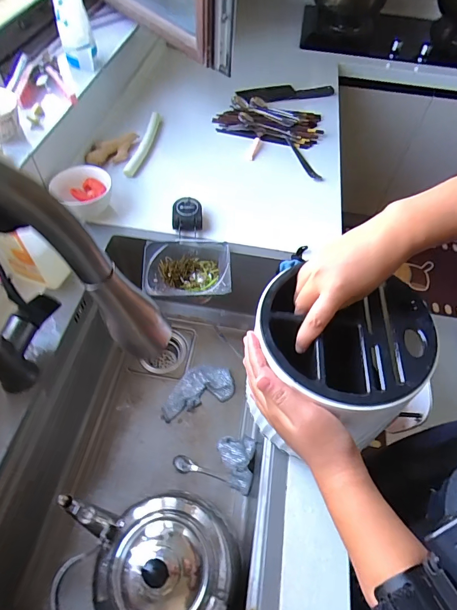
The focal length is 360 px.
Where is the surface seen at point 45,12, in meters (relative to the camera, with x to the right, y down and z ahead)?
(-0.525, -0.839, 1.029)

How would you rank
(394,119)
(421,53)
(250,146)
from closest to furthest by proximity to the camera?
(250,146)
(421,53)
(394,119)

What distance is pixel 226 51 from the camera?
2.842 feet

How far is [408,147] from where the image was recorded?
1.630 meters

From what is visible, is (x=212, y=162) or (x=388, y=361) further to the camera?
(x=212, y=162)

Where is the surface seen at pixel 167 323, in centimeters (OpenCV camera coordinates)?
(-6.1, 1.8, 35.6)

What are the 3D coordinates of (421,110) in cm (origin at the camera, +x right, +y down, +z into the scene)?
(77.1, -77.7, 143.5)

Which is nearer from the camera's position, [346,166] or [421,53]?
[421,53]

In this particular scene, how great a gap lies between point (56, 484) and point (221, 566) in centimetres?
39.2

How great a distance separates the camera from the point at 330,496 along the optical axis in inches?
11.69

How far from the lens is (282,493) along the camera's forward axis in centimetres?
47.6

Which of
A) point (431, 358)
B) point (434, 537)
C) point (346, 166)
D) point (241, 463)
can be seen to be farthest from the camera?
point (346, 166)

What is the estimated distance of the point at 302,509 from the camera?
46.2 cm

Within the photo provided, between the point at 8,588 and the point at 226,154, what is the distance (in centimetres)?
104.0

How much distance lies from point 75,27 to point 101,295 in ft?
2.876

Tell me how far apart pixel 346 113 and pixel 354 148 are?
0.700ft

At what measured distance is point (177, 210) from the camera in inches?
29.21

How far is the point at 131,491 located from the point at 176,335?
339 millimetres

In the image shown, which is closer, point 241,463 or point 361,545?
point 361,545

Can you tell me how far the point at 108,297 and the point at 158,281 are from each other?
1.276 ft

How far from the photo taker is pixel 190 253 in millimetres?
726

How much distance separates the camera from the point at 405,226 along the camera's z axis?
34.0 centimetres

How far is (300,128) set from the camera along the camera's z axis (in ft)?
3.256
